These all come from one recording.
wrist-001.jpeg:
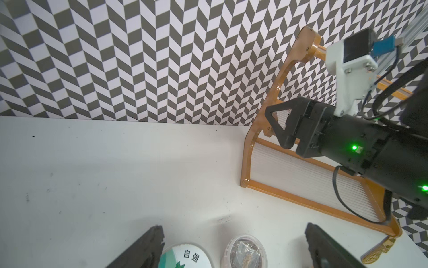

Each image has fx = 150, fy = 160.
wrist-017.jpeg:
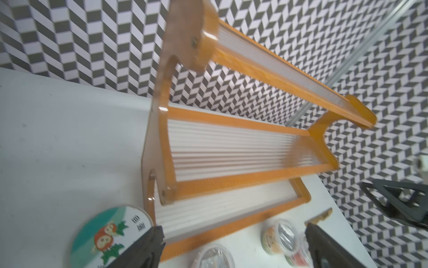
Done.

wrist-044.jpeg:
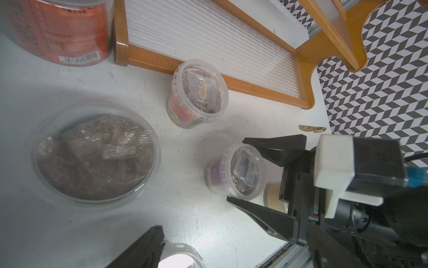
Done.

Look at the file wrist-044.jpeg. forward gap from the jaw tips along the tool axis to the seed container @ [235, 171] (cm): 9
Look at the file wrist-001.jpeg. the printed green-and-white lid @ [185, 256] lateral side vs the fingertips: left
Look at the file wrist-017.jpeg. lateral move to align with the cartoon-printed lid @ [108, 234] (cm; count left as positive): 14
